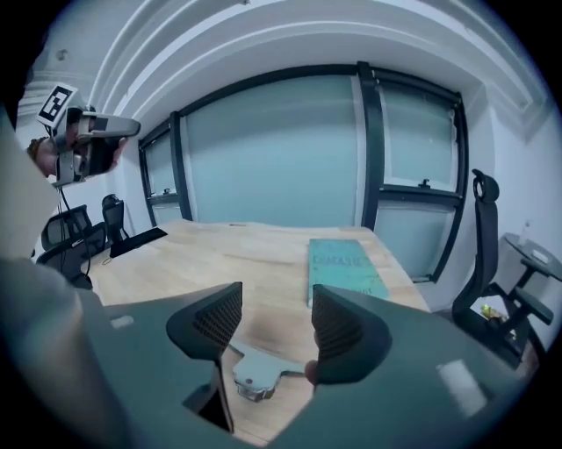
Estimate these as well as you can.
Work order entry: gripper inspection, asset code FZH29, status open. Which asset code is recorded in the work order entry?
Asset code FZH29

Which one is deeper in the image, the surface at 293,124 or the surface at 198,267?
The surface at 293,124

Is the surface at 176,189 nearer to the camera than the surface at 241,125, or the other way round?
The surface at 241,125

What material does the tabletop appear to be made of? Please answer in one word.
Wood

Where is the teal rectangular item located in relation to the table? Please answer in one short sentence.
The teal rectangular item is lying on the table.

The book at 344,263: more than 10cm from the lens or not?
Yes

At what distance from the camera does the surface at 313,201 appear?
Approx. 92cm

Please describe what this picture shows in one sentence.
The picture shows a wide-angle view from a gripper over a light-coloured table in a room with dark-framed windows, with another gripper device visible at the left and office chairs in the background.

